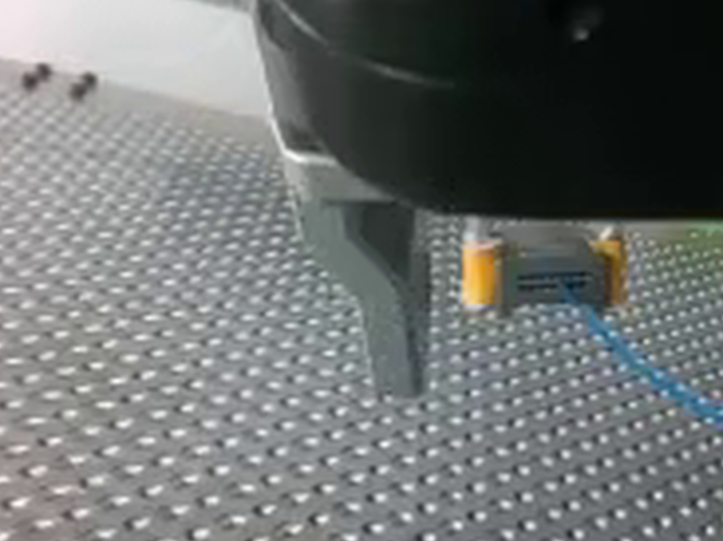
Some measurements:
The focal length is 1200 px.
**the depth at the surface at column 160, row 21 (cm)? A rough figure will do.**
Approx. 124 cm

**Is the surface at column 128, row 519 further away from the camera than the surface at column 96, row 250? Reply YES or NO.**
NO

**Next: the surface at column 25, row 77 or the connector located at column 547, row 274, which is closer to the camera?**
The connector located at column 547, row 274

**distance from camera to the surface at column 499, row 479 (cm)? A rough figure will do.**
Approx. 49 cm

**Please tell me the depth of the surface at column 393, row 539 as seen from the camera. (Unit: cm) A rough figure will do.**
Approx. 44 cm

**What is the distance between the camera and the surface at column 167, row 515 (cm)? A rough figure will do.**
Approx. 44 cm

